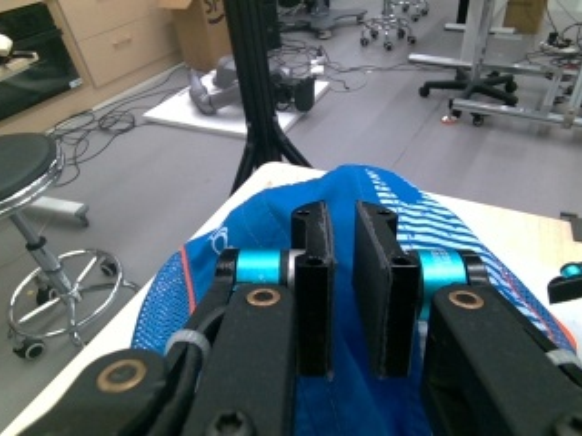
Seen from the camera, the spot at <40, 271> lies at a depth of 1.23 metres.
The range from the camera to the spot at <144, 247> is 1.46 metres.
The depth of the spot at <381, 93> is 2.24 metres.
